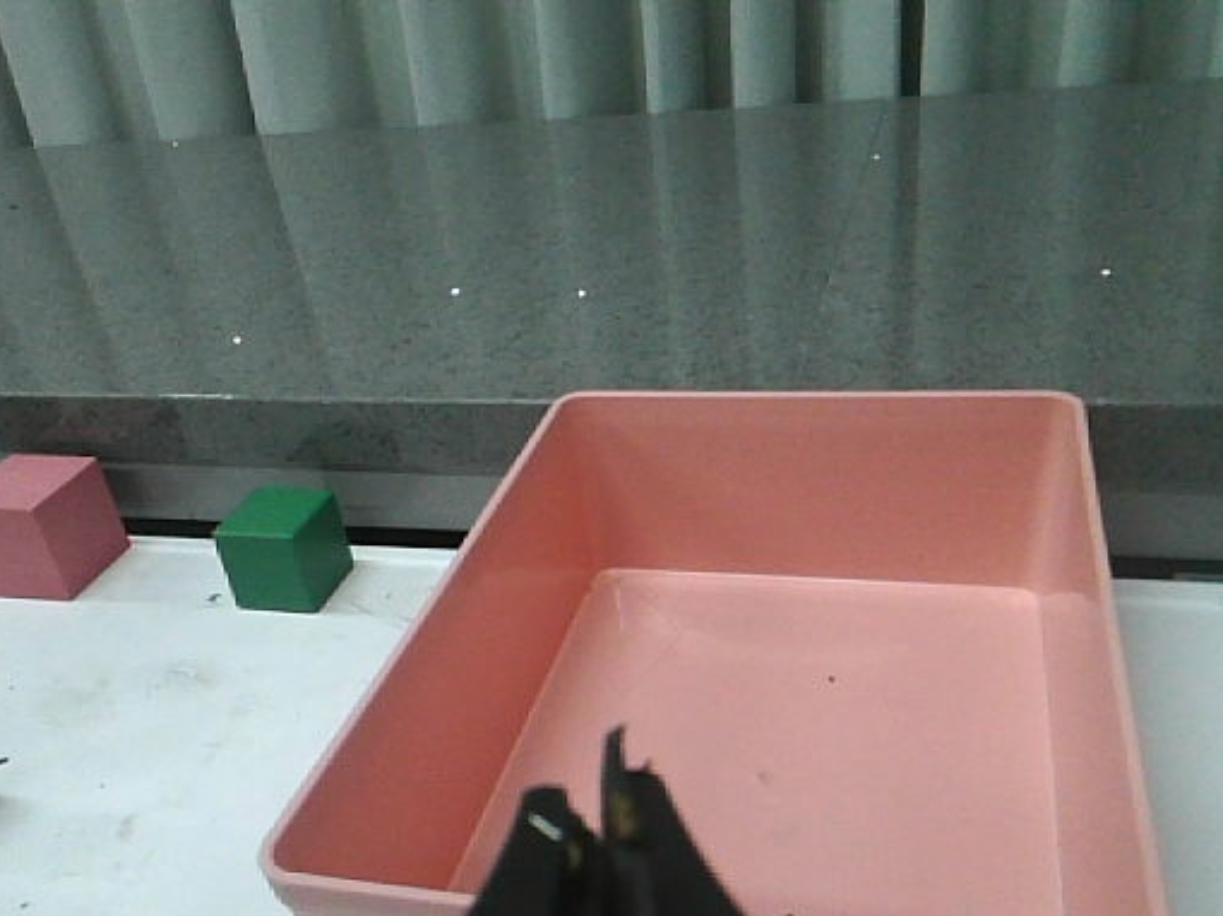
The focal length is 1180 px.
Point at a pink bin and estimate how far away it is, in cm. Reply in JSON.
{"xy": [834, 602], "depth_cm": 57.6}
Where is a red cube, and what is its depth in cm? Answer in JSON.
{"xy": [39, 527], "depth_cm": 64.6}
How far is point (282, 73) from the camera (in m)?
1.208
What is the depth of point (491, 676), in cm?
49.0
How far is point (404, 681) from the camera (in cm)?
42.0
